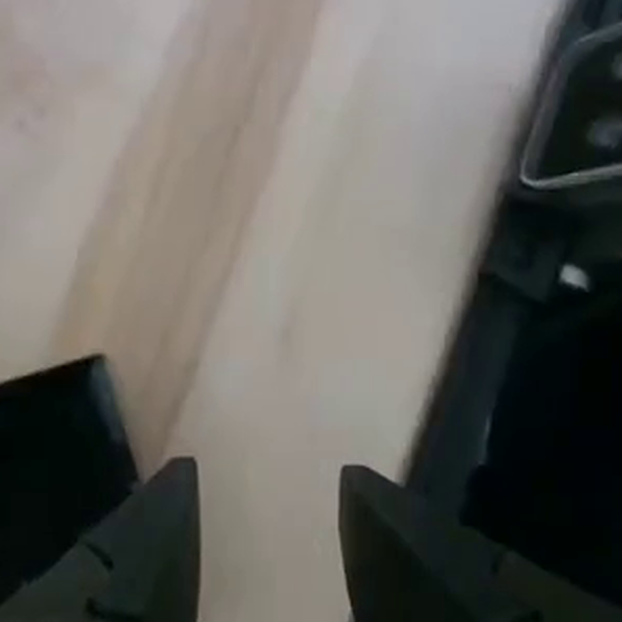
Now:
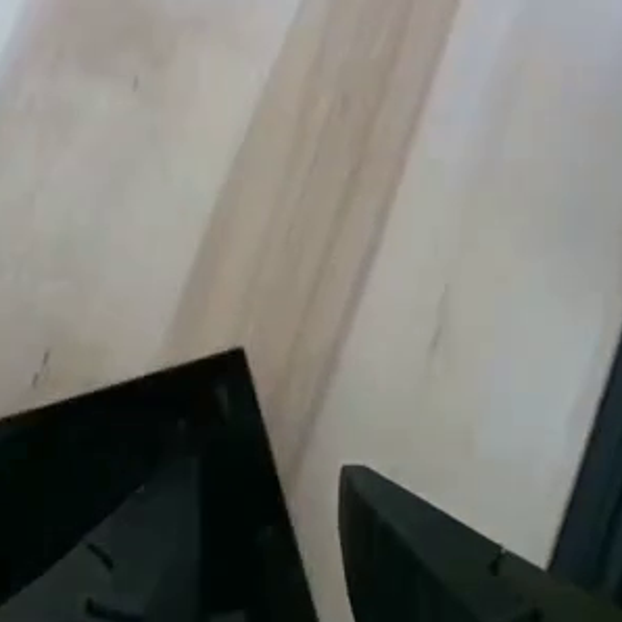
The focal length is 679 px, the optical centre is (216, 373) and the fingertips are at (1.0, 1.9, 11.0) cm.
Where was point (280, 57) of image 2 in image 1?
[150, 102]
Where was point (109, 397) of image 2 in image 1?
out of view
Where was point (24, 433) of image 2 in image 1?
out of view
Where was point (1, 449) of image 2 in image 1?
out of view
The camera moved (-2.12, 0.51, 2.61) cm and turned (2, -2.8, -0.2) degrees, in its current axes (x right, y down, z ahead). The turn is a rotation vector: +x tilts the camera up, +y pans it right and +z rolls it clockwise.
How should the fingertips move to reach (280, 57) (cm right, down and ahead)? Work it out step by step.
Same point in image 1: (150, 102)
Lens distortion: small
Without the rotation = (150, 102) rotated by (-2, 2.8, 0.2) degrees = (185, 130)
Disparity in x = 185 − 280 = -95 px
Pixels from centre = 185 − 216 = -31 px
Depth = (focal length × move right − pixels from centre × move ahead) ÷ disparity = (679 × (-2.12) − (-31) × 2.61) ÷ (-95) = (-1439.48 − (-80.91)) ÷ (-95) = -1358.57 ÷ (-95) = 14.3 cm
Right of the camera = (x − centre x) × depth ÷ focal length = (280 − 216) × 14.3 ÷ 679 = 1.3 cm
Down from the camera = (y − centre y) × depth ÷ focal length = (57 − 373) × 14.3 ÷ 679 = -6.7 cm
Offset = (right, down, depth) − fingertips = (1.3, -6.7, 14.3) − (1.0, 1.9, 11.0) = (0.3, -8.6, 3.3) cm
If I closed now, would that point be between the fingertips? no
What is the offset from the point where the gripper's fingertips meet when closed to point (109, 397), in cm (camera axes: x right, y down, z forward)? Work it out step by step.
Same point in image 1: out of view, so can't triangulate
Depth ≈ 12.0 cm
Right of the camera = (x − centre x) × depth ÷ focal length = (109 − 216) × 12.0 ÷ 679 = -1.9 cm
Down from the camera = (y − centre y) × depth ÷ focal length = (397 − 373) × 12.0 ÷ 679 = 0.4 cm
Offset = (right, down, depth) − fingertips = (-1.9, 0.4, 12.0) − (1.0, 1.9, 11.0) = (-2.9, -1.5, 1.0) cm
If I closed now, would that point be between the fingertips? maybe
